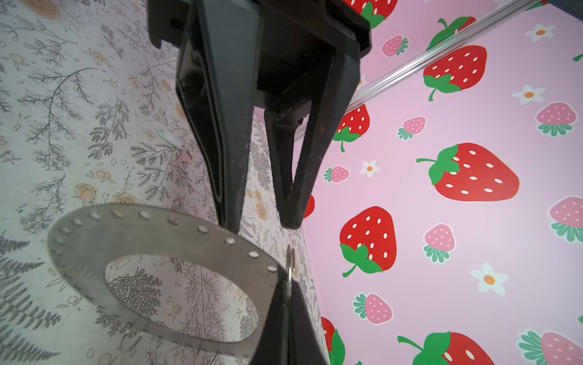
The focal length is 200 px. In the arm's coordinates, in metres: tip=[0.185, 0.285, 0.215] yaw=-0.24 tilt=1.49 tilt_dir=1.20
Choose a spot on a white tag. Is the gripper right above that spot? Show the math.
White tag: pixel (171, 137)
Spot straight below the gripper: (263, 301)
Gap right in the picture ≈ -0.050 m
Gap up in the picture ≈ 0.277 m
Picture right, in the arm's axes = (cos(yaw), sin(yaw)) = (cos(-0.24), sin(-0.24)) = (0.971, -0.238)
Picture up, in the arm's axes = (-sin(yaw), cos(yaw)) = (0.238, 0.971)
Move = gap right · picture right + gap up · picture up = -0.050 · (0.971, -0.238) + 0.277 · (0.238, 0.971) = (0.017, 0.281) m
New position = tip + move = (0.185, 0.285) + (0.017, 0.281) = (0.202, 0.566) m
Length of the move = √(0.017² + 0.281²) = 0.282 m
Lined up (within 0.02 m)? 0.282 ≥ 0.02, so no
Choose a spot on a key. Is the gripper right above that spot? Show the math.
Key: pixel (183, 159)
Spot straight below the gripper: (263, 301)
Gap right in the picture ≈ -0.014 m
Gap up in the picture ≈ 0.259 m
Picture right, in the arm's axes = (cos(yaw), sin(yaw)) = (cos(-0.24), sin(-0.24)) = (0.971, -0.238)
Picture up, in the arm's axes = (-sin(yaw), cos(yaw)) = (0.238, 0.971)
Move = gap right · picture right + gap up · picture up = -0.014 · (0.971, -0.238) + 0.259 · (0.238, 0.971) = (0.048, 0.255) m
New position = tip + move = (0.185, 0.285) + (0.048, 0.255) = (0.233, 0.540) m
Length of the move = √(0.048² + 0.255²) = 0.259 m
Lined up (within 0.02 m)? 0.259 ≥ 0.02, so no
